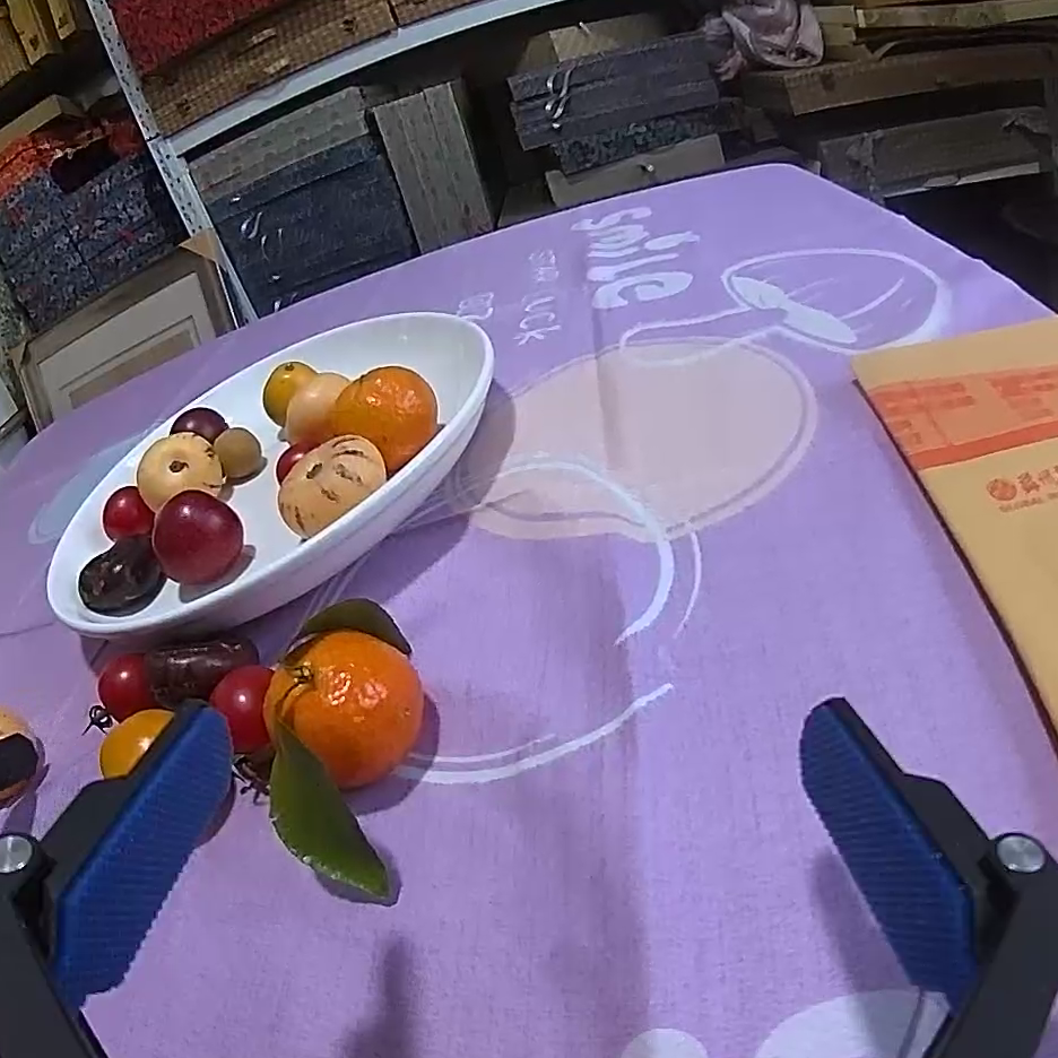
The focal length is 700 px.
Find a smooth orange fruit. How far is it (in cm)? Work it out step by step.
Location: (352, 695)
Edges: (289, 662), (410, 747)
Apparent span = √((410 - 289)² + (747 - 662)²) = 148 px
Real span ≈ 4.1 cm
Distance from the camera = focal length × real span / apparent span = 700 × 4.1 / 148 = 19.4 cm
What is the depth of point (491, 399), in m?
0.355
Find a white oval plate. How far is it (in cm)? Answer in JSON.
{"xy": [445, 348], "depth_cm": 36.7}
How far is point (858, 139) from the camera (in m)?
1.047
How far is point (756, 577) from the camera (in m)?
0.208
